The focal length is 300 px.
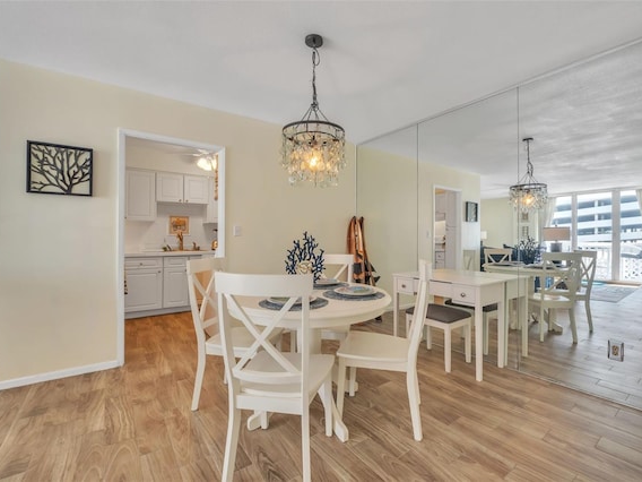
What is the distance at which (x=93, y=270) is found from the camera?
2677mm

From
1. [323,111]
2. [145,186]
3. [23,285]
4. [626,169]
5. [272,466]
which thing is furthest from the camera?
[145,186]

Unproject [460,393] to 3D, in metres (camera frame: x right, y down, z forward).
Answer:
(1.03, 1.11, 2.17)

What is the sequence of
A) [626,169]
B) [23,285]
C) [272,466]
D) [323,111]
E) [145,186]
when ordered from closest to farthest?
[272,466], [626,169], [23,285], [323,111], [145,186]

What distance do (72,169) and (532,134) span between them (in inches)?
148

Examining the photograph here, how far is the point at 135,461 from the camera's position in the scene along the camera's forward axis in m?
1.58

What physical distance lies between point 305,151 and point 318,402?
1.76 m

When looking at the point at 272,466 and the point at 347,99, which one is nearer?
the point at 272,466

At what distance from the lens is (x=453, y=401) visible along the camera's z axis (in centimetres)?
206

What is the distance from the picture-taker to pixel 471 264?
305 cm

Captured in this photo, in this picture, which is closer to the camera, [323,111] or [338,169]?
[338,169]

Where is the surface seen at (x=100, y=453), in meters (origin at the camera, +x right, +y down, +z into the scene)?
(-1.15, 1.11, 1.65)

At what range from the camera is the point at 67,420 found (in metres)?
1.95

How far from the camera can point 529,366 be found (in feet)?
8.04

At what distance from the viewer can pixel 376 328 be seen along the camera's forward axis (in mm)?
3699

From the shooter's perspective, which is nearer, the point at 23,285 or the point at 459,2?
the point at 459,2

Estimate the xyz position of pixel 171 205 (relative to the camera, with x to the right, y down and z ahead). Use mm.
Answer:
(-2464, -591, 5170)

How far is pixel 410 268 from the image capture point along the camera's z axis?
3.75 meters

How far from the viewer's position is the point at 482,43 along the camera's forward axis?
6.56 feet

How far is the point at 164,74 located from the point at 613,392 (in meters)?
4.11

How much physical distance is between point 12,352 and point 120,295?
2.48ft

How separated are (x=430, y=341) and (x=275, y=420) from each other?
1828mm

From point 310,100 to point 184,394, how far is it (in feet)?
8.93
